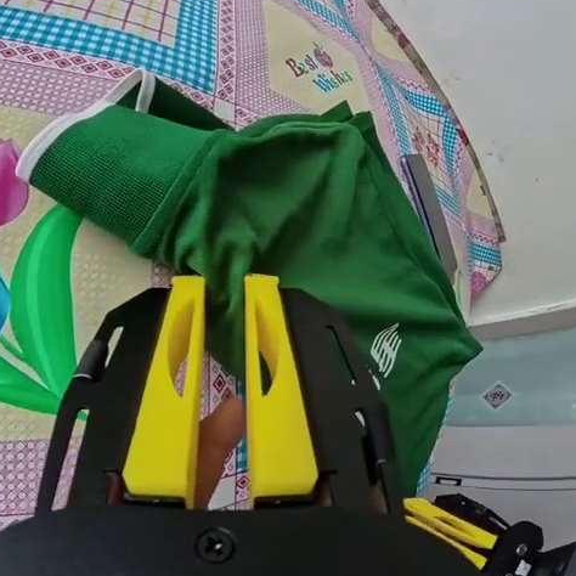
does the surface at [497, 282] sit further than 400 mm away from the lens Yes.
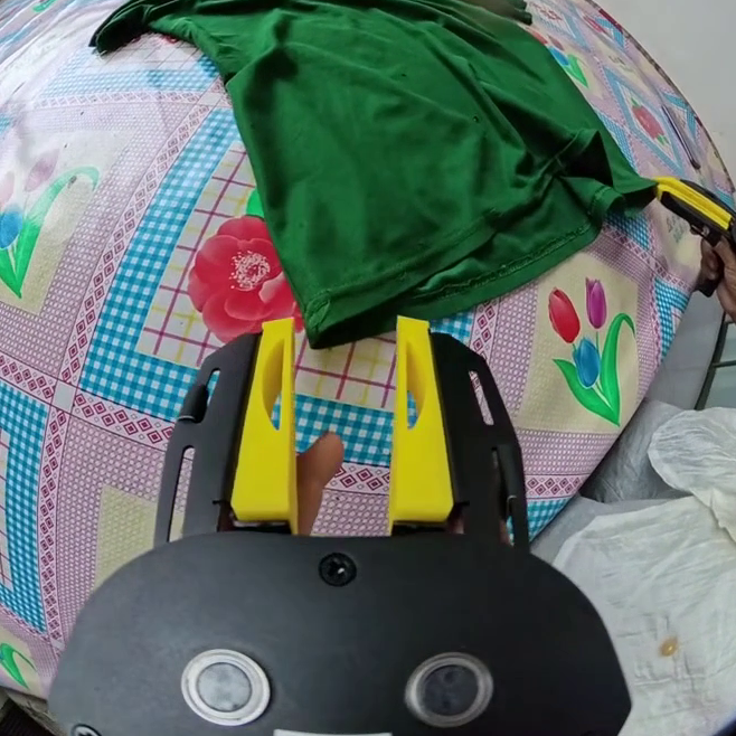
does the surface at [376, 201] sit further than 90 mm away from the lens Yes.
